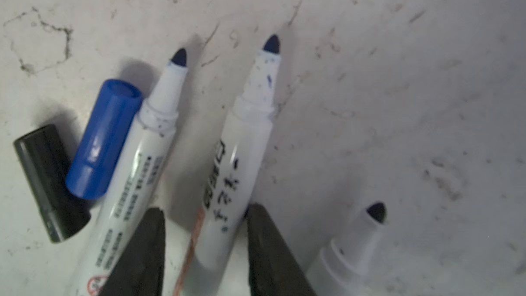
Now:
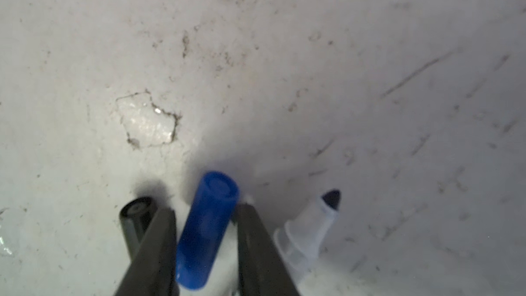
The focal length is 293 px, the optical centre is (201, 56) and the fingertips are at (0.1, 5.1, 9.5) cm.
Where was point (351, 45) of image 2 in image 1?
out of view
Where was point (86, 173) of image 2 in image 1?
out of view
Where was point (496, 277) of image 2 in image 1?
[377, 131]
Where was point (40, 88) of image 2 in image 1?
out of view
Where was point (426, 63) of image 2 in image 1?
out of view
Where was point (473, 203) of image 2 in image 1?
[347, 62]
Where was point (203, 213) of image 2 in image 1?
[104, 117]
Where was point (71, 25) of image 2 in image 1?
out of view
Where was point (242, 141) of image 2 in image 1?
[135, 43]
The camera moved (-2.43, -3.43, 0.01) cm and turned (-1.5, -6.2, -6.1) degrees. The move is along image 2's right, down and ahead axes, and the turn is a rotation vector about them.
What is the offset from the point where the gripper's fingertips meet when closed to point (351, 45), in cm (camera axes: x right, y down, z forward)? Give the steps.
Match in image 1: out of view, so can't triangulate
Estimated depth ≈ 8.5 cm
Right of the camera = (x - centre x) · depth / focal length = (351 - 201) · 8.5 / 293 = 4.4 cm
Down from the camera = (y - centre y) · depth / focal length = (45 - 56) · 8.5 / 293 = -0.3 cm
From the fingertips = (right, down, depth) - fingertips = (4.4, -0.3, 8.5) - (0.1, 5.1, 9.5) = (4.3, -5.4, -1.0) cm
Would closing now pinch that exact spot? no
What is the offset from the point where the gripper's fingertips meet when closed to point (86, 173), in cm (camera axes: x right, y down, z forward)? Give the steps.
Match in image 1: out of view, so can't triangulate
Estimated depth ≈ 11.6 cm
Right of the camera ≈ -4.6 cm
Down from the camera ≈ 4.3 cm
From the fingertips = (right, down, depth) - fingertips = (-4.6, 4.3, 11.6) - (0.1, 5.1, 9.5) = (-4.7, -0.8, 2.1) cm
Would closing now pinch that exact spot? no
